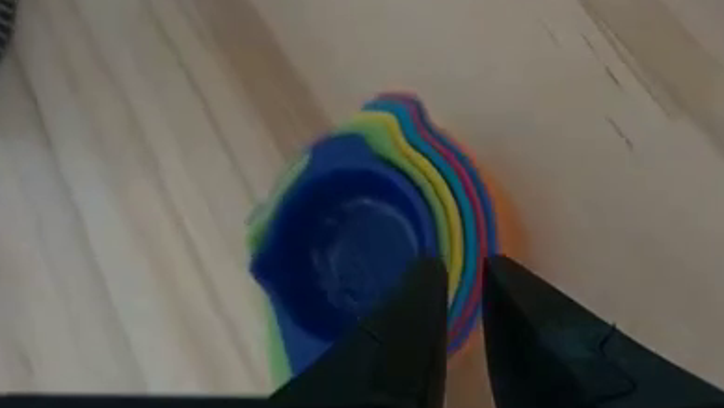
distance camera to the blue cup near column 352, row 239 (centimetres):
18
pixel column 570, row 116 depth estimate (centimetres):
21
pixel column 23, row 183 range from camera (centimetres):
35
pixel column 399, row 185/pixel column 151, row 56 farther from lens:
pixel column 151, row 56
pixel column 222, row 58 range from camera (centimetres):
30
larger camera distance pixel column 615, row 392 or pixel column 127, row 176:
pixel column 127, row 176
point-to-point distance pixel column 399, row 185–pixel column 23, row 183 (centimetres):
27
